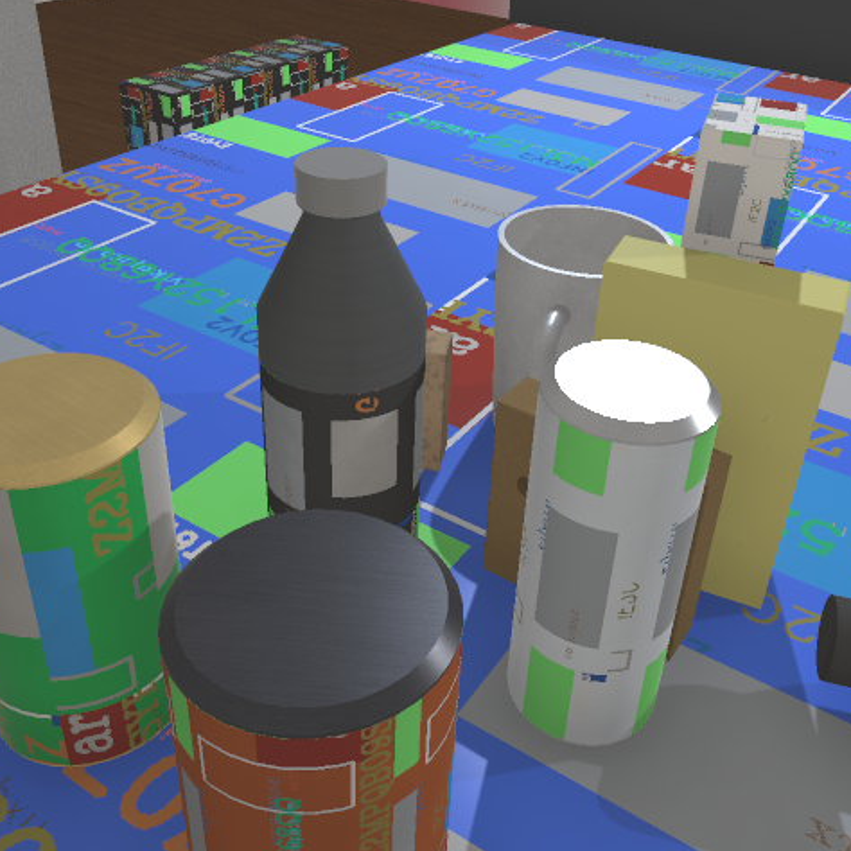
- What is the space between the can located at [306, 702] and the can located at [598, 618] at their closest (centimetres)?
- 5 cm.
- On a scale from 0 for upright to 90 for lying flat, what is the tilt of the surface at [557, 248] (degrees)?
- 2°.
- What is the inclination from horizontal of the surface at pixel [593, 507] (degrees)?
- 90°.
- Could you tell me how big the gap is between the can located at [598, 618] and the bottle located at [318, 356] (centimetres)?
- 5 cm.
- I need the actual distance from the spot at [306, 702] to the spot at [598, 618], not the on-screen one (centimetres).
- 12 cm.
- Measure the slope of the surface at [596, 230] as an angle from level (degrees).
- 89°.
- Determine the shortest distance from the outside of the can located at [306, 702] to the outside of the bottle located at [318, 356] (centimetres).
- 6 cm.
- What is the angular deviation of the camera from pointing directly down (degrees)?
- 55°.
